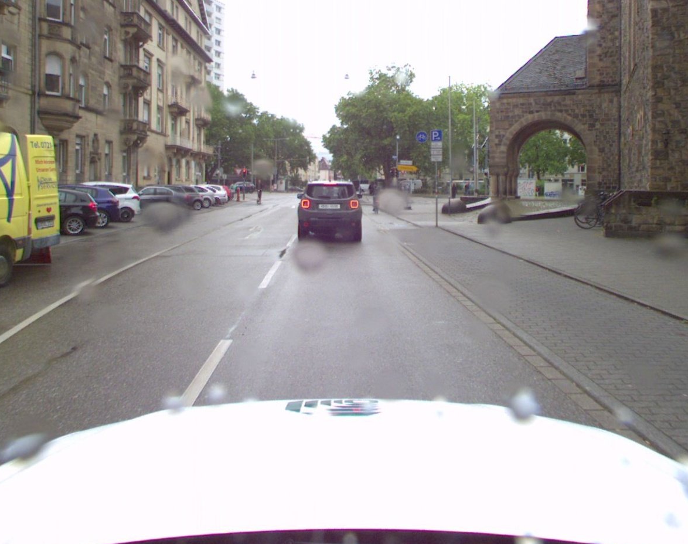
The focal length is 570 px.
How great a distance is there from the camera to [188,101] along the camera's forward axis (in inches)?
2173

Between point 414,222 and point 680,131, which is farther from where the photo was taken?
point 414,222

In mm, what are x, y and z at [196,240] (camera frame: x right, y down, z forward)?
(-4165, -931, 15767)

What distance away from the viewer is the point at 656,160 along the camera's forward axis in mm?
16667

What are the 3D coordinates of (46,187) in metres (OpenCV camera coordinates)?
(-5.42, -1.52, 9.99)

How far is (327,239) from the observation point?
15.8m

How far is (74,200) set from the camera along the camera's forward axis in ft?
55.1

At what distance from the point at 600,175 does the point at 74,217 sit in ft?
89.2

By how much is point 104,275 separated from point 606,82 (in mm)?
30129

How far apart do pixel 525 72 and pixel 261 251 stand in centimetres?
2697

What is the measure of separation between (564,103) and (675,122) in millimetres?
16698

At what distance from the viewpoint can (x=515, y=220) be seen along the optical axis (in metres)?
23.1

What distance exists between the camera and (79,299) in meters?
7.69

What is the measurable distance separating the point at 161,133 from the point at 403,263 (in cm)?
3989

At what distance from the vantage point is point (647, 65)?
17.1 meters

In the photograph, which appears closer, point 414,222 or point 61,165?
point 414,222

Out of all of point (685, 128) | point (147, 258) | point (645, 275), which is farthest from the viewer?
point (685, 128)

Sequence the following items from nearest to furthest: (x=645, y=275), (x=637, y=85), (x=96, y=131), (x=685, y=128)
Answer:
(x=645, y=275) → (x=685, y=128) → (x=637, y=85) → (x=96, y=131)

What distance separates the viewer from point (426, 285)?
8616mm

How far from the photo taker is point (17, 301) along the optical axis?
7503 mm

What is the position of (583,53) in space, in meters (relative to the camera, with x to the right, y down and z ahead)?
(14.25, -12.94, 32.98)

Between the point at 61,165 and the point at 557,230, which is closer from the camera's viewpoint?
the point at 557,230

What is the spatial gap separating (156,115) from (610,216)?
38.6 metres
